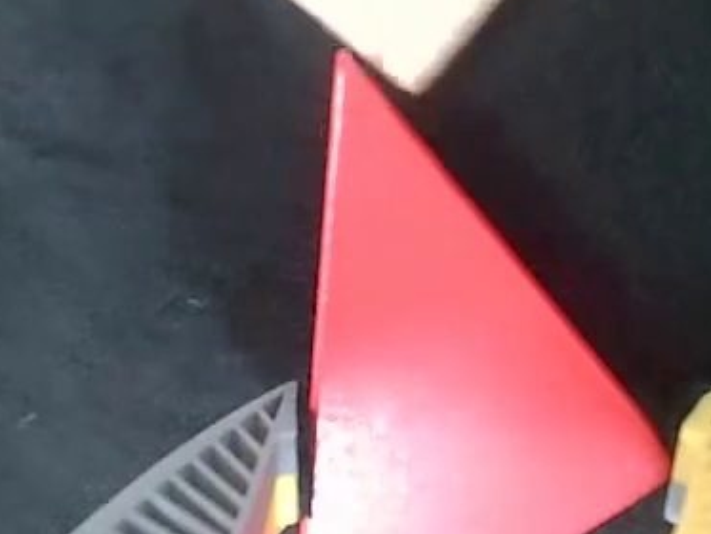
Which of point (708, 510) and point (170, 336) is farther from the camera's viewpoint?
point (170, 336)

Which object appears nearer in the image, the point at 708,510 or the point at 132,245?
the point at 708,510

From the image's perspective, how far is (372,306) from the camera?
0.365 ft

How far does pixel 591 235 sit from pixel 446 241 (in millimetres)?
21

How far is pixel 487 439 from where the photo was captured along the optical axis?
0.384ft

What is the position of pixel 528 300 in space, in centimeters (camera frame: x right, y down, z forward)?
(2.2, 0.4, 11.0)

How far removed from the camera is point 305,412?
125 millimetres

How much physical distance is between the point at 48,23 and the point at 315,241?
43mm

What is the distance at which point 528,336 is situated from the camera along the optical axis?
0.366 feet

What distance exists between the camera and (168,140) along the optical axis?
0.374ft

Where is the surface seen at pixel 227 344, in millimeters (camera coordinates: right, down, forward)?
(-18, 11, 124)

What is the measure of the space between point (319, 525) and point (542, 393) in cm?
3.7

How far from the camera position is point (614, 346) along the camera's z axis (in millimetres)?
120

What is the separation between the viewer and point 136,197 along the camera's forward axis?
0.385ft

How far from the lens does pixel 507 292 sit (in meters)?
0.110

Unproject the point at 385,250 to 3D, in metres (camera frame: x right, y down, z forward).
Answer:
(0.004, -0.002, 0.109)

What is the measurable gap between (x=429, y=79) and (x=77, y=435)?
0.075m

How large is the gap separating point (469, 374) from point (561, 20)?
4.6 cm

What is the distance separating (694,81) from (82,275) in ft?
0.278

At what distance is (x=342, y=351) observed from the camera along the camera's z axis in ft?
0.374
